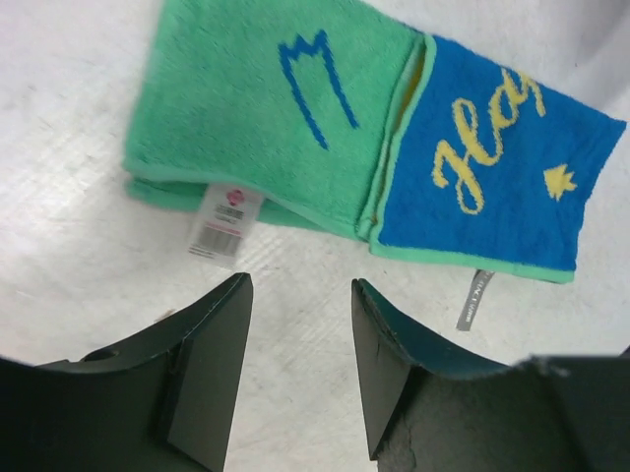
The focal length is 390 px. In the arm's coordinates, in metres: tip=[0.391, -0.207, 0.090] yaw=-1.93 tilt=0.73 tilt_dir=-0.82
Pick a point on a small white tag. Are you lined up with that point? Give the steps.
Small white tag: pixel (230, 206)
Going straight down, the gripper lands at: (256, 239)
Offset right in the picture ≈ -0.014 m
Offset up in the picture ≈ 0.019 m
Picture right, in the arm's axes = (cos(yaw), sin(yaw)) = (cos(-1.93), sin(-1.93)) = (-0.352, -0.936)
Picture up, in the arm's axes = (-sin(yaw), cos(yaw)) = (0.936, -0.352)
Move = offset right × picture right + offset up × picture up = -0.014 × (-0.352, -0.936) + 0.019 × (0.936, -0.352) = (0.023, 0.006) m
New position = tip + move = (0.391, -0.207) + (0.023, 0.006) = (0.414, -0.201) m
Length of the move = √(0.023² + 0.006²) = 0.024 m
Lined up (within 0.02 m)? 0.024 ≥ 0.02, so no
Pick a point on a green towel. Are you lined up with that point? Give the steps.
Green towel: pixel (268, 97)
Going straight down, the gripper lands at: (256, 239)
Offset right in the picture ≈ 0.008 m
Offset up in the picture ≈ 0.076 m
Picture right, in the arm's axes = (cos(yaw), sin(yaw)) = (cos(-1.93), sin(-1.93)) = (-0.352, -0.936)
Picture up, in the arm's axes = (-sin(yaw), cos(yaw)) = (0.936, -0.352)
Move = offset right × picture right + offset up × picture up = 0.008 × (-0.352, -0.936) + 0.076 × (0.936, -0.352) = (0.068, -0.034) m
New position = tip + move = (0.391, -0.207) + (0.068, -0.034) = (0.459, -0.241) m
Length of the move = √(0.068² + (-0.034)²) = 0.076 m
Lined up (within 0.02 m)? 0.076 ≥ 0.02, so no
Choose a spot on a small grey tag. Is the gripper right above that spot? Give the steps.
Small grey tag: pixel (482, 277)
Going straight down, the gripper lands at: (256, 239)
Offset right in the picture ≈ 0.173 m
Offset up in the picture ≈ -0.045 m
Picture right, in the arm's axes = (cos(yaw), sin(yaw)) = (cos(-1.93), sin(-1.93)) = (-0.352, -0.936)
Picture up, in the arm's axes = (-sin(yaw), cos(yaw)) = (0.936, -0.352)
Move = offset right × picture right + offset up × picture up = 0.173 × (-0.352, -0.936) + (-0.045) × (0.936, -0.352) = (-0.103, -0.146) m
New position = tip + move = (0.391, -0.207) + (-0.103, -0.146) = (0.288, -0.353) m
Length of the move = √((-0.103)² + (-0.146)²) = 0.179 m
Lined up (within 0.02 m)? 0.179 ≥ 0.02, so no
